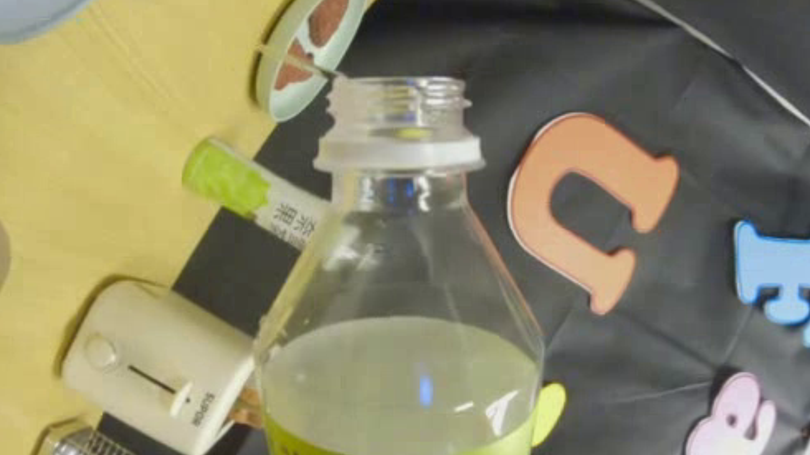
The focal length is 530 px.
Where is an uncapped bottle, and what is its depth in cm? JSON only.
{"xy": [397, 392], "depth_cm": 9.3}
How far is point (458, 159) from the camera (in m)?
0.100
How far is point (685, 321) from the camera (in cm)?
84.8
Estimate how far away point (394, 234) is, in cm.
10.1
